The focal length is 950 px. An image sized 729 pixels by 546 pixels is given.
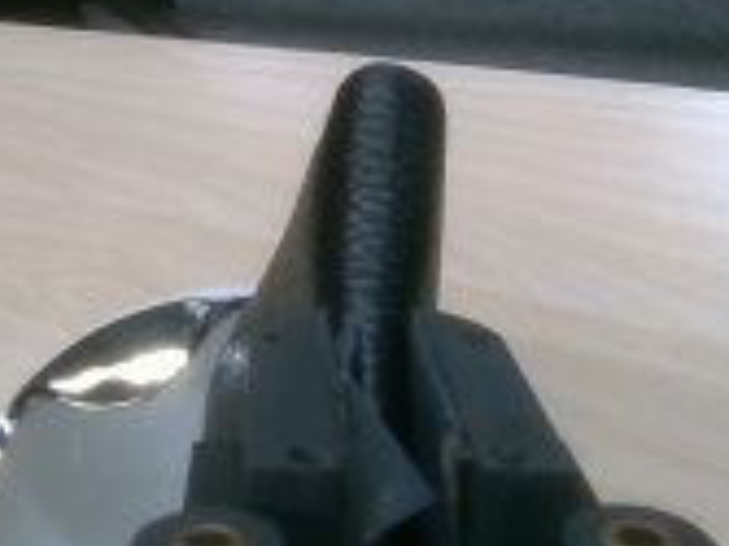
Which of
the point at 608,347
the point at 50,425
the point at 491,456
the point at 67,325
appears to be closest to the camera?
the point at 491,456

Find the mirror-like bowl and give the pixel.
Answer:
(98, 434)

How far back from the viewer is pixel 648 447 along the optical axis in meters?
0.30

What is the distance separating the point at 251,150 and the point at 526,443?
0.38m

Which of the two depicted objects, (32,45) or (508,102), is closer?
(508,102)

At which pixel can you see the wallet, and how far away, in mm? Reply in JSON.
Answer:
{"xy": [381, 172], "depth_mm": 152}

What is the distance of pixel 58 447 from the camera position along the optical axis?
223 millimetres

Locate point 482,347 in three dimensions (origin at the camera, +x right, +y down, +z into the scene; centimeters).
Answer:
(1.2, 0.8, 9.8)

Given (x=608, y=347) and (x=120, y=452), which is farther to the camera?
(x=608, y=347)

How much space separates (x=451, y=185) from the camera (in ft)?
1.31

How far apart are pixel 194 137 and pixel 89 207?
0.06m

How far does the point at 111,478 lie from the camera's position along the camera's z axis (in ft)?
0.73

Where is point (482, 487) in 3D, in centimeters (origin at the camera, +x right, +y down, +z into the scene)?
(0.9, 1.7, 7.7)

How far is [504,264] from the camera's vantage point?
0.36 m

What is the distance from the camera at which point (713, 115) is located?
38.7cm

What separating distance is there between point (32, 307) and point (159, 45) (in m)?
0.18

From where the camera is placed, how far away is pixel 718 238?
0.35 meters

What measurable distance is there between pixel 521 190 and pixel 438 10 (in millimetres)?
1441

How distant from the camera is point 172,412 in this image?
0.22 metres
